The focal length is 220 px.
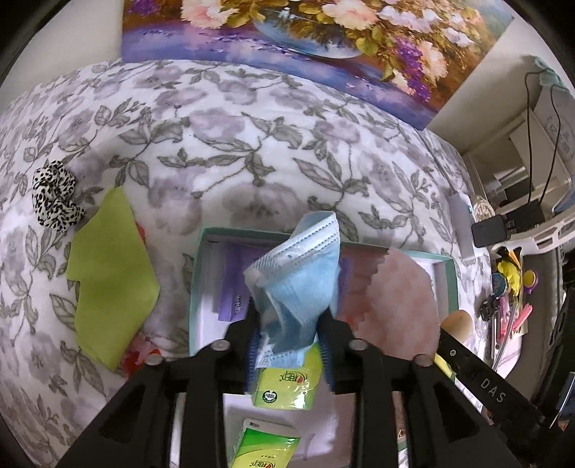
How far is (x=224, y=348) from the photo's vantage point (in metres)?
0.07

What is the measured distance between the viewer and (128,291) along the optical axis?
12.9cm

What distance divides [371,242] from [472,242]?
0.22m

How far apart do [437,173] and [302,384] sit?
0.40 m

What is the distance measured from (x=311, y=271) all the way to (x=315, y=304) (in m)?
0.02

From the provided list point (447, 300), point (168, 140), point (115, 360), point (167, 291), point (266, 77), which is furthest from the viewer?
point (266, 77)

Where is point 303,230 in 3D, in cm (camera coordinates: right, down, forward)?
(0.9, -0.9, 11.3)

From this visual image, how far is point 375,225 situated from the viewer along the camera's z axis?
0.24 meters

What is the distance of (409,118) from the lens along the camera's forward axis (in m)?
0.33

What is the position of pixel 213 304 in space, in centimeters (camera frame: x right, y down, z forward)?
(-5.8, 4.5, 16.4)

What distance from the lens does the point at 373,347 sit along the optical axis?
0.241 feet

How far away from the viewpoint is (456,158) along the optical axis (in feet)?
1.29

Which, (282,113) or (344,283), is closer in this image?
(344,283)

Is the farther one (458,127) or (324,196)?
(458,127)

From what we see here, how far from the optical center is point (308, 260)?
0.11m

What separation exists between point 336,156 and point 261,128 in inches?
3.73

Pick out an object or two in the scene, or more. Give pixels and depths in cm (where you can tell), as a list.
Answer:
- bed cover (216,119): 20.0 cm
- crumpled blue face mask (298,274): 10.3 cm
- leopard-print scrunchie (54,200)
- lime green cloth (111,281): 12.2 cm
- pink fluffy cloth (392,288): 15.5 cm

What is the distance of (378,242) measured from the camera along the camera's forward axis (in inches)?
9.22
